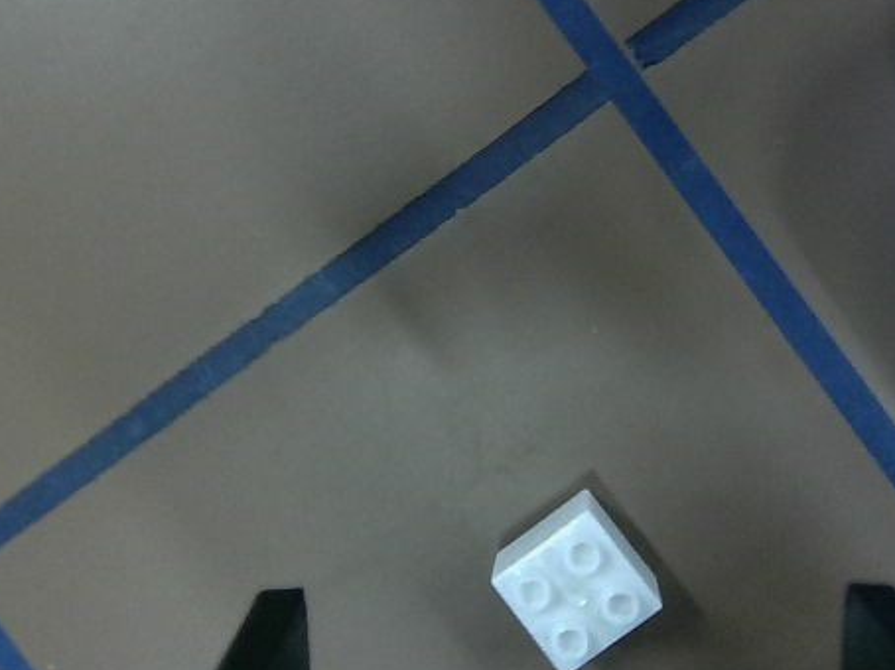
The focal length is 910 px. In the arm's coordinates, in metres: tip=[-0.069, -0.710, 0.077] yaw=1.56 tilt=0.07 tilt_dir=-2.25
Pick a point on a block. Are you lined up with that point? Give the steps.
Block: at (578, 580)
Where the gripper would land: (573, 472)
Gap right in the picture ≈ 0.000 m
Gap up in the picture ≈ -0.025 m
Picture right, in the arm's axes = (cos(yaw), sin(yaw)) = (cos(1.56), sin(1.56)) = (0.011, 1.000)
Picture up, in the arm's axes = (-sin(yaw), cos(yaw)) = (-1.000, 0.011)
Move = gap right × picture right + gap up × picture up = 0.000 × (0.011, 1.000) + (-0.025) × (-1.000, 0.011) = (0.025, 0.000) m
Goal = tip + move = (-0.069, -0.710) + (0.025, 0.000) = (-0.044, -0.710) m
Length of the move = √(0.025² + 0.000²) = 0.025 m
Lined up (within 0.02 m)? 0.025 ≥ 0.02, so no
